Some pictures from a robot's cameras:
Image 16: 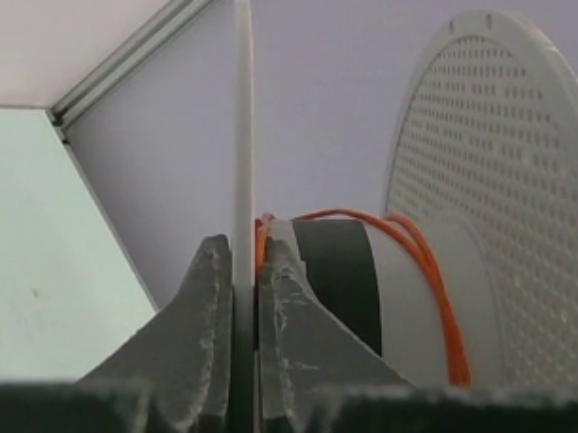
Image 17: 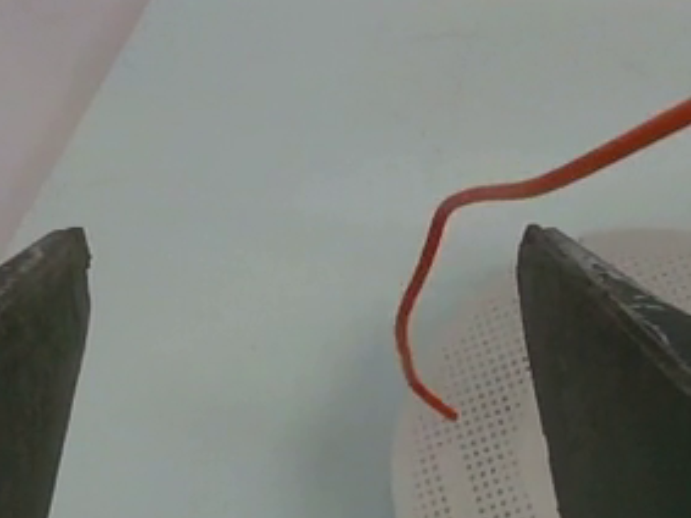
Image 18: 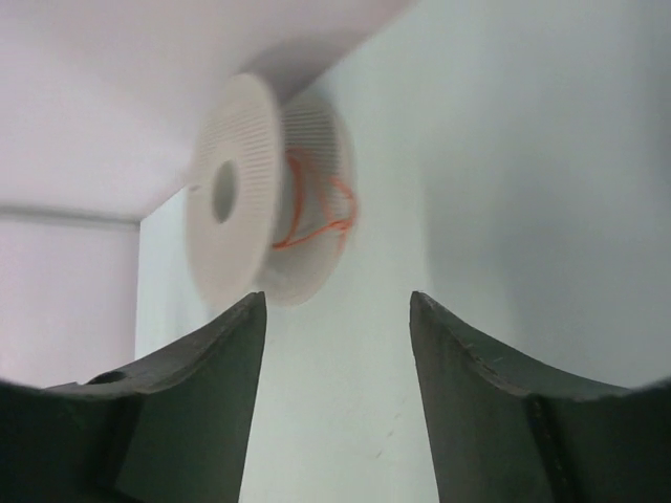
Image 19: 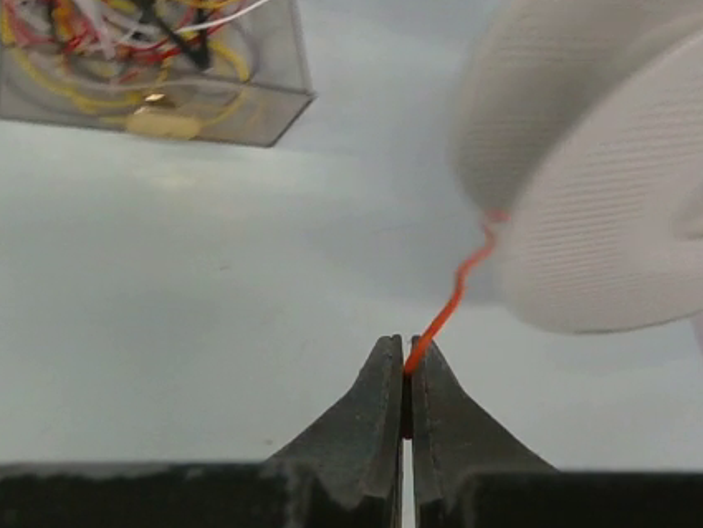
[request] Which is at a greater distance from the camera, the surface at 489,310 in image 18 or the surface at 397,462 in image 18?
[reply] The surface at 397,462 in image 18
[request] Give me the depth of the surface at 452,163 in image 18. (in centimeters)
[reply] 24.5 centimeters
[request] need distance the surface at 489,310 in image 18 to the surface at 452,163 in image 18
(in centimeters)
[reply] 8.9 centimeters
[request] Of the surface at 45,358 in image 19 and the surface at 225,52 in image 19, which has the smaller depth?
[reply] The surface at 45,358 in image 19
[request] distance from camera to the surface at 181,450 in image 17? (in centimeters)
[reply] 54.9 centimeters
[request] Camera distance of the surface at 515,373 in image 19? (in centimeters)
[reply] 47.6 centimeters
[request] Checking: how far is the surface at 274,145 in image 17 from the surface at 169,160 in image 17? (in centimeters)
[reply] 8.4 centimeters
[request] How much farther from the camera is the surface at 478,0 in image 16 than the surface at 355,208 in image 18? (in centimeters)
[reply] 49.3 centimeters
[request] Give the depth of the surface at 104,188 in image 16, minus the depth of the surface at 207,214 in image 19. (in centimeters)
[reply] 63.8 centimeters
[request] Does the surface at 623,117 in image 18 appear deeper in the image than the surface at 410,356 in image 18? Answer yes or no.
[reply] No
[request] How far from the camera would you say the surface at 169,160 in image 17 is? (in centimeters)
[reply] 67.4 centimeters
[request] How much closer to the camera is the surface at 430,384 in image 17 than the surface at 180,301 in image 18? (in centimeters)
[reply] 19.8 centimeters
